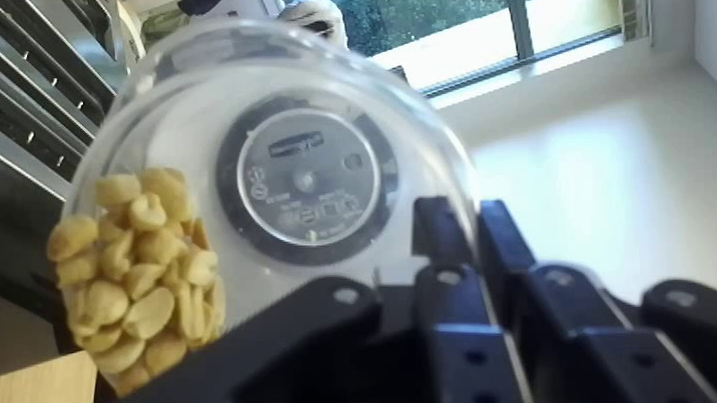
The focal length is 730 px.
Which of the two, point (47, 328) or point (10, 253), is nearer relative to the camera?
point (10, 253)

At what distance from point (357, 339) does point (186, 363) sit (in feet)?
0.09

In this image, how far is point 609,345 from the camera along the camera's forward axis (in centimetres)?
10.4

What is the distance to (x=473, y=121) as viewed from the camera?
4.59 m

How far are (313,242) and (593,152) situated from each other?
419.8 cm

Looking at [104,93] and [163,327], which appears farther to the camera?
[104,93]

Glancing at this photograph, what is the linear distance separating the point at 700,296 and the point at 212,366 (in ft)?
0.26

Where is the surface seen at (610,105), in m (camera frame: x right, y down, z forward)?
(1.461, -0.563, 4.303)

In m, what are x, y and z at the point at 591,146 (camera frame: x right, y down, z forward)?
(1.309, -0.314, 4.184)

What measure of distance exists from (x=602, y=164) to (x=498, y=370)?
422.3 cm

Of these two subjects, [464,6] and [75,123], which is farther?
[464,6]

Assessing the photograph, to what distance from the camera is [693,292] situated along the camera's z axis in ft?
0.41

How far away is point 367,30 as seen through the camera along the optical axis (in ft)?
14.75

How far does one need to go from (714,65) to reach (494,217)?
4407mm

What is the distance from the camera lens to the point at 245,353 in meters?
0.10

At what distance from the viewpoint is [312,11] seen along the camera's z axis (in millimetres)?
3327

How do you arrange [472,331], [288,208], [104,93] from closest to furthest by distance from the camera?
[472,331] → [288,208] → [104,93]

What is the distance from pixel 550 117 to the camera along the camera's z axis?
14.462 ft

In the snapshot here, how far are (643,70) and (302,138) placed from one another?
4.55m

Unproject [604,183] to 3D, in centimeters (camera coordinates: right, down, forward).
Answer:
(132.3, -10.1, 401.7)

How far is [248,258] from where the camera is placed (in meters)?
0.19

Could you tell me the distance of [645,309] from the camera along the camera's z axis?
12.5cm

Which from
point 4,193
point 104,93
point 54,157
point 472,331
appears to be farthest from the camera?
point 104,93
